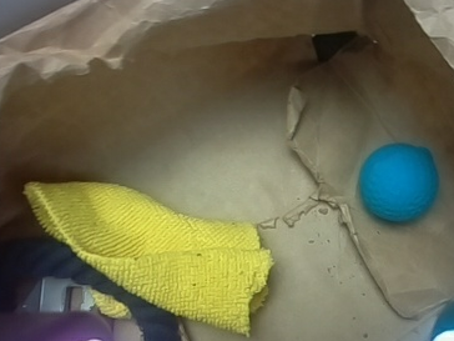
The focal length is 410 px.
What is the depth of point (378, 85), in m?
0.231
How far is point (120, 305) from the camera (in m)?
0.208
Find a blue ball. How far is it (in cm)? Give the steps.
Position in the image: (398, 181)
Opposite edges: (359, 182), (438, 182)
Size in the image = 438 - 359 = 79 px
Physical size ≈ 3.9 cm
Distance = focal length × physical size / size in the image = 410 × 3.9 / 79 = 20.2 cm
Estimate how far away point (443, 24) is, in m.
0.136
